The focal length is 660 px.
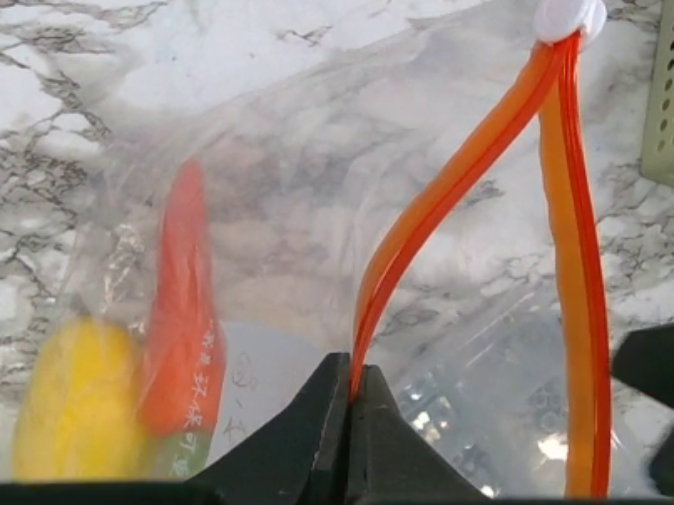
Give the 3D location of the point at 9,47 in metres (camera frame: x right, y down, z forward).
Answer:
(-0.173, -0.108, 0.363)

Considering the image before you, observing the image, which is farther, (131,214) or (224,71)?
(224,71)

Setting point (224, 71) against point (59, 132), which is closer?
point (59, 132)

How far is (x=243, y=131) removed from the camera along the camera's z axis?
0.385 meters

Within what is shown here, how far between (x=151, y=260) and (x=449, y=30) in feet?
0.772

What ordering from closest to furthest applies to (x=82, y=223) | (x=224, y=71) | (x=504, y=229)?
(x=82, y=223), (x=224, y=71), (x=504, y=229)

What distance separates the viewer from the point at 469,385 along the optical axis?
0.383 metres

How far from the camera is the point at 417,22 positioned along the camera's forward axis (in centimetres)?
42.2

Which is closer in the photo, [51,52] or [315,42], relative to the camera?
[51,52]

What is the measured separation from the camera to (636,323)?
428 mm

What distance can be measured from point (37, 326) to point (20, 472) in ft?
0.245

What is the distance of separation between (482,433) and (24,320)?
0.261 meters

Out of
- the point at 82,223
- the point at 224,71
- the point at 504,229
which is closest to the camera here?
the point at 82,223

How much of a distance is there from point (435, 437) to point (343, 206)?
0.146 m

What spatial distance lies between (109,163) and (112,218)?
0.030 meters

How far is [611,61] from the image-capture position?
1.486 ft

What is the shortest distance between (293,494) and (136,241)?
1.017 ft

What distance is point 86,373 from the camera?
30.0cm

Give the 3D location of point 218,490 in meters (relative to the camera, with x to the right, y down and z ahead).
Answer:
(-0.014, 0.027, 0.074)

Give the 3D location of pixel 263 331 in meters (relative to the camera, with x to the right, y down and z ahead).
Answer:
(-0.041, 0.045, 0.371)

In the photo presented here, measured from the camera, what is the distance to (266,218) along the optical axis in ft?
1.250

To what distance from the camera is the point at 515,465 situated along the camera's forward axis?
38.5 cm

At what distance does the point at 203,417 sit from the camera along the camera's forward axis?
300mm
